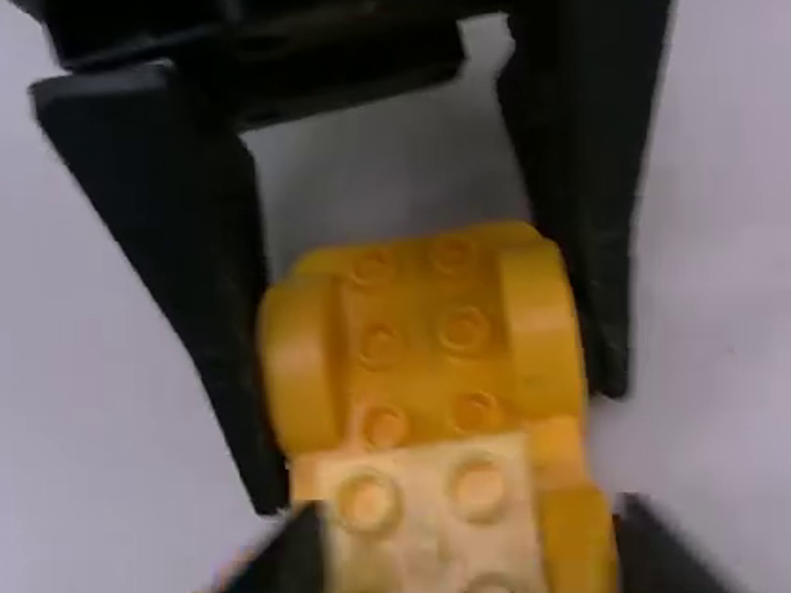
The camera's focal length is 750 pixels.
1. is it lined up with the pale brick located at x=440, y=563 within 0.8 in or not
yes
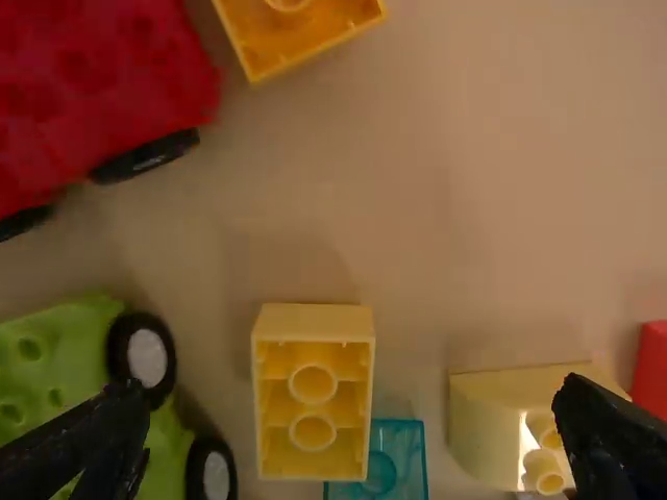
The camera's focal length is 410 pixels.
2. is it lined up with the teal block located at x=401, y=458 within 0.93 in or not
no
